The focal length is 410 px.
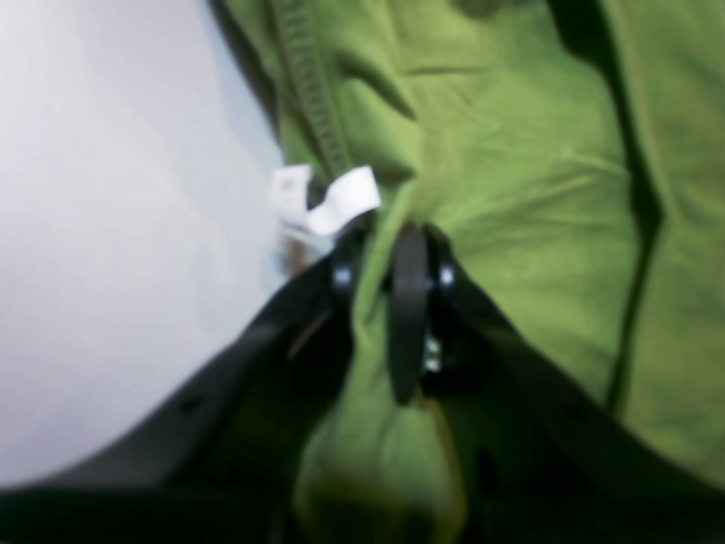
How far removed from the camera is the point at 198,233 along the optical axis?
0.354 feet

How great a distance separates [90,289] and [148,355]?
0.020m

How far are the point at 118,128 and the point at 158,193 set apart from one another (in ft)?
0.058

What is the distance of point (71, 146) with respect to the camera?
0.098 metres

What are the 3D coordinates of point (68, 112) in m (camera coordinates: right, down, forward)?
(-0.068, -0.037, 0.098)

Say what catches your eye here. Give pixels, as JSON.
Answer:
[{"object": "T-shirt", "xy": [532, 188]}, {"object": "white label", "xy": [351, 196]}]

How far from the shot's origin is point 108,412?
9.6cm

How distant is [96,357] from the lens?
0.097 meters

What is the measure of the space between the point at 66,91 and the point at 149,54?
2.1cm

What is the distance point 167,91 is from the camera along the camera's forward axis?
0.352 ft

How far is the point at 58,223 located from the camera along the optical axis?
0.096 m

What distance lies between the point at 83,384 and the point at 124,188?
0.046m

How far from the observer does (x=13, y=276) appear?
0.092 meters

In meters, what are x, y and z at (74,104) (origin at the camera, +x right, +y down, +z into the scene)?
(-0.067, -0.039, 0.099)

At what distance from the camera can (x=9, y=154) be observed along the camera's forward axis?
9.3 cm
